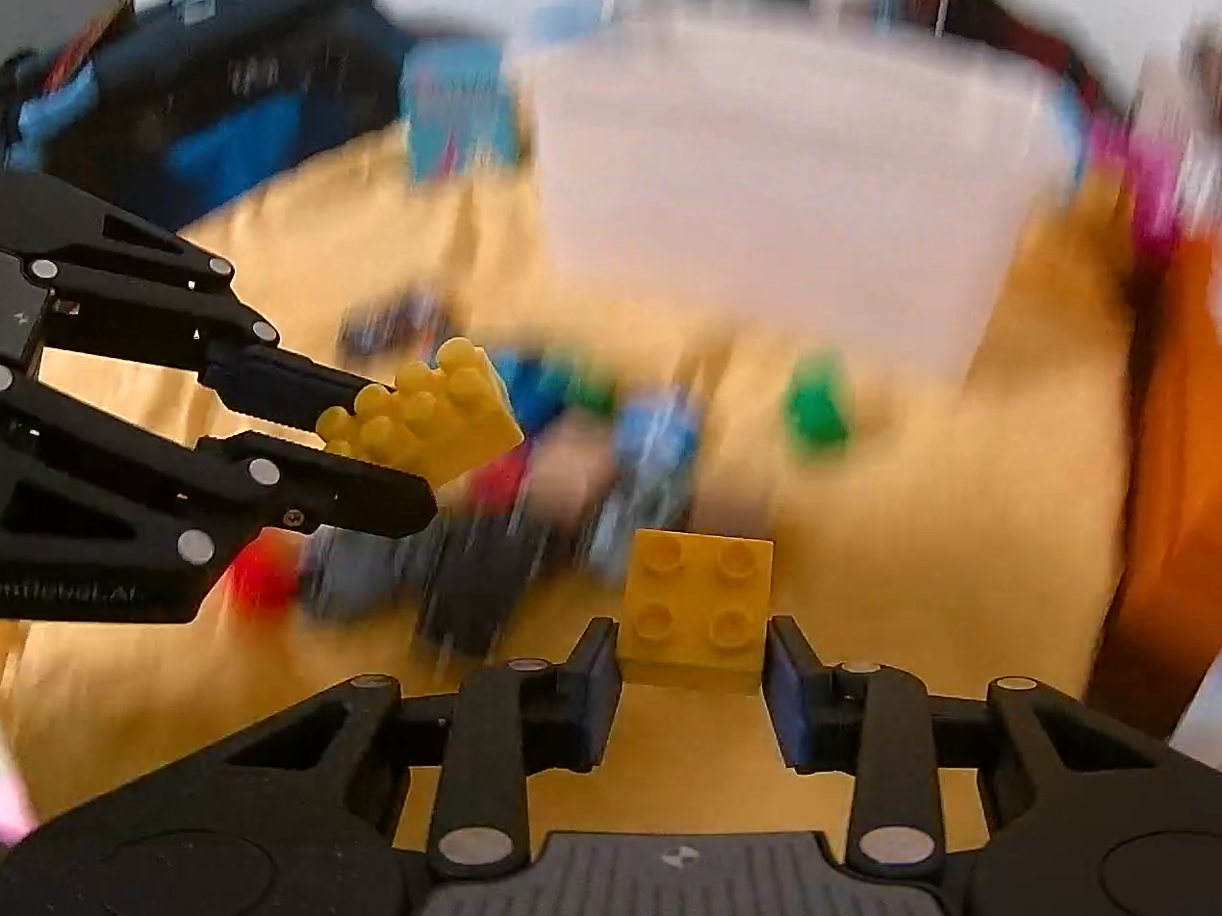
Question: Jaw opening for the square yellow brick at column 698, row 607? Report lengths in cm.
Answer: 2.6

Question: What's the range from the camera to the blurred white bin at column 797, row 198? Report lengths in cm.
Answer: 28.3

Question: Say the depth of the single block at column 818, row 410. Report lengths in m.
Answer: 0.280

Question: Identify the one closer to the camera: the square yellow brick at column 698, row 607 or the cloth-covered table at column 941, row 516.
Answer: square yellow brick

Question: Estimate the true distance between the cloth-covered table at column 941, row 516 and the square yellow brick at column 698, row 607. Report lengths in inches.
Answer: 7.0

